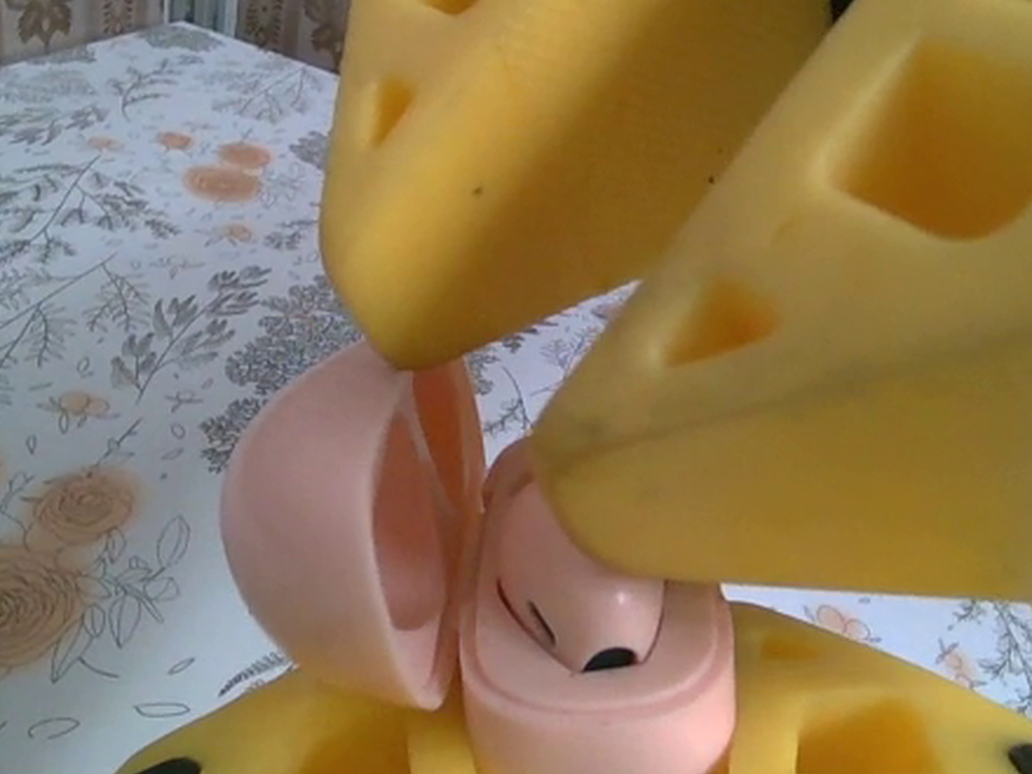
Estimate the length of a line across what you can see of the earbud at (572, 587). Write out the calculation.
Actual size ≈ 1.5 cm
Opposite edges: (500, 520), (646, 656)
Size in the image = sqrt((646 - 500)^2 + (656 - 520)^2) = 200 px
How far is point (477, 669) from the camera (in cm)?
6.3
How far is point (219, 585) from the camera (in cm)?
27.5
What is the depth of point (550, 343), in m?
0.440
